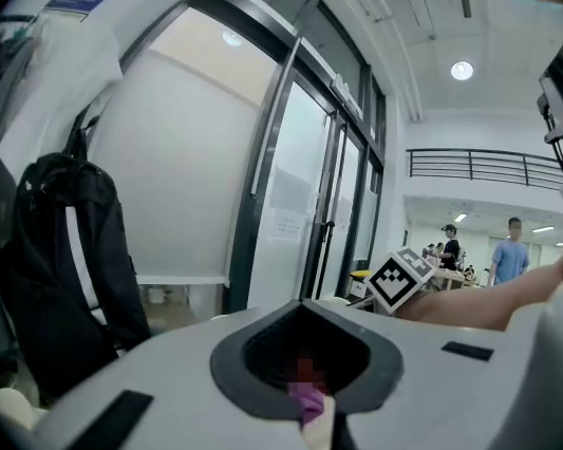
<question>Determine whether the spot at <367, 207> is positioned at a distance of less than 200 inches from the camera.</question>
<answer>yes</answer>
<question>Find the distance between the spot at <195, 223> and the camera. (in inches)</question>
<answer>33.8 inches</answer>
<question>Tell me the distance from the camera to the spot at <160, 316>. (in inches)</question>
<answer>32.1 inches</answer>
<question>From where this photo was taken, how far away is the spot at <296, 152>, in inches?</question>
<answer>48.7 inches</answer>
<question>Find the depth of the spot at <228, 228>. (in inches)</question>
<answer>39.0 inches</answer>
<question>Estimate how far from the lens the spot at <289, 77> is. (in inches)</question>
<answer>40.8 inches</answer>
